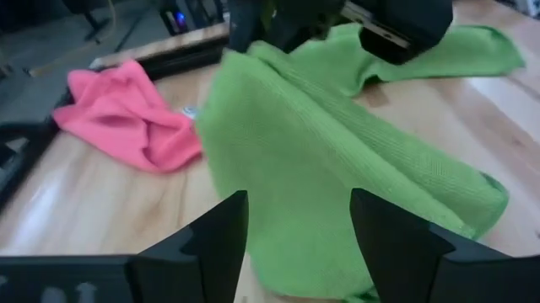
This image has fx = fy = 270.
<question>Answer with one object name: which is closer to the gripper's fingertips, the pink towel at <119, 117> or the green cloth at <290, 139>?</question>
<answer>the green cloth</answer>
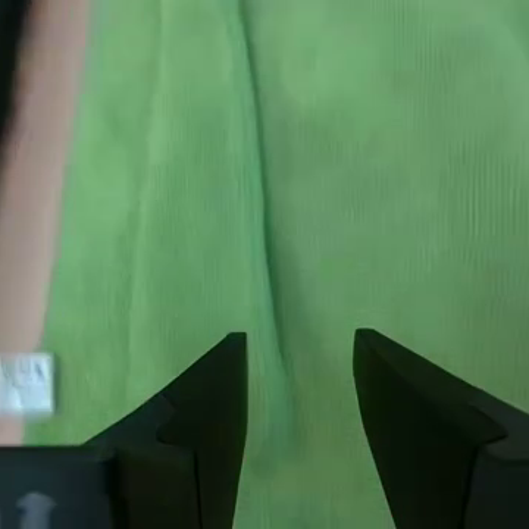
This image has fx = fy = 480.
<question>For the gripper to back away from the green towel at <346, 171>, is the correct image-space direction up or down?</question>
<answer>down</answer>
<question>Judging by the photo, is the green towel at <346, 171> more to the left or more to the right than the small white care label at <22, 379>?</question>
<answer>right</answer>
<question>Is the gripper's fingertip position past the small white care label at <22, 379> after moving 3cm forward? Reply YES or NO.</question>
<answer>NO</answer>
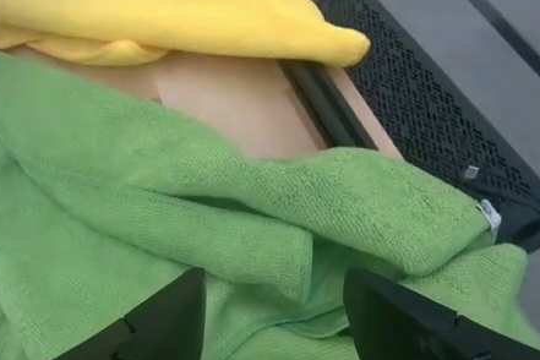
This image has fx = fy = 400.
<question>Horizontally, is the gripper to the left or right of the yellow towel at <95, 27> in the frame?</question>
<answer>right</answer>
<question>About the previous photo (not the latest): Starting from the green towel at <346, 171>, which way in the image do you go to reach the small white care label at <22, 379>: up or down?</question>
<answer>down</answer>
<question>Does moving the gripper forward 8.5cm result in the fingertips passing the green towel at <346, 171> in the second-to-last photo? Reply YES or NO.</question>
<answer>YES</answer>
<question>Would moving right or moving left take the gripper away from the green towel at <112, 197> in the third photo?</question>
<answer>right</answer>
